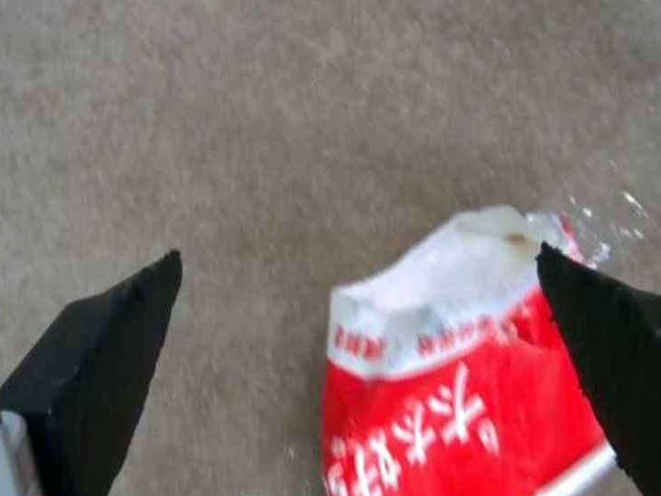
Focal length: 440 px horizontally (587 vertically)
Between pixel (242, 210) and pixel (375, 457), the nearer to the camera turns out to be pixel (375, 457).
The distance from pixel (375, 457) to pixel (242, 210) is eleven centimetres.
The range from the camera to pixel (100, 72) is twenty-five centimetres.
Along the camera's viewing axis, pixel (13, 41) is twenty-six centimetres out.
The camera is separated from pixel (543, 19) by twenty-six centimetres.
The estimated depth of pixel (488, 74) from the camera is twenty-five centimetres.
